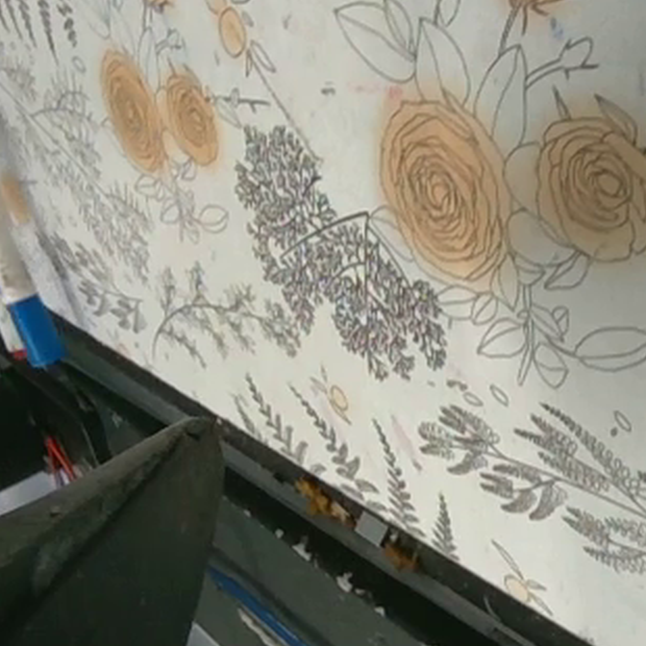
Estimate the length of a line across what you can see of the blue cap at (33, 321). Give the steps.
Physical size ≈ 3.8 cm
Edges: (24, 298), (50, 364)
Size in the image = sqrt((50 - 24)^2 + (364 - 298)^2) = 71 px
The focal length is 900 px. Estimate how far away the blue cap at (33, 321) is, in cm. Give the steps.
Depth = focal length * physical size / size in the image = 900 * 3.8 / 71 = 48.2 cm
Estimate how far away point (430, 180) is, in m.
0.188
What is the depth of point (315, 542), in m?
0.326
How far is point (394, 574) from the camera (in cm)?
29.4
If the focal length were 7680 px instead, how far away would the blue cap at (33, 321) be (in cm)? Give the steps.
Depth = focal length * physical size / size in the image = 7680 * 3.8 / 71 = 411.0 cm
